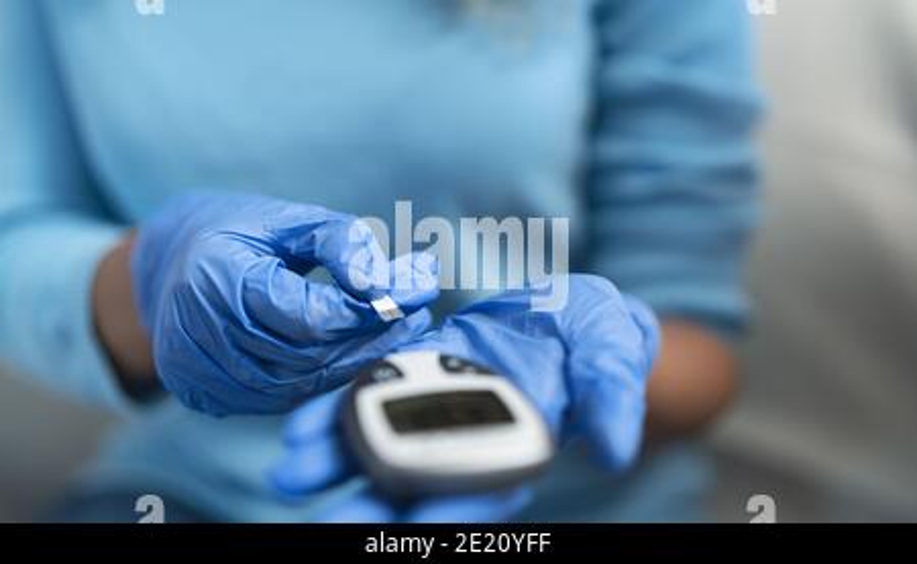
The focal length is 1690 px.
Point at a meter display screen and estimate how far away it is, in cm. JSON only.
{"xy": [447, 412], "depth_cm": 62.2}
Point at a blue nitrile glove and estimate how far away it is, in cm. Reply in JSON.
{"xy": [538, 361], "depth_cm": 65.6}
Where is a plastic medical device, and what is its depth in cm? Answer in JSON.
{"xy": [443, 426], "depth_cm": 61.7}
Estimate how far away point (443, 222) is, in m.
0.713
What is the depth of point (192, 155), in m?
0.734
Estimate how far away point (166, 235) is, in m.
0.697
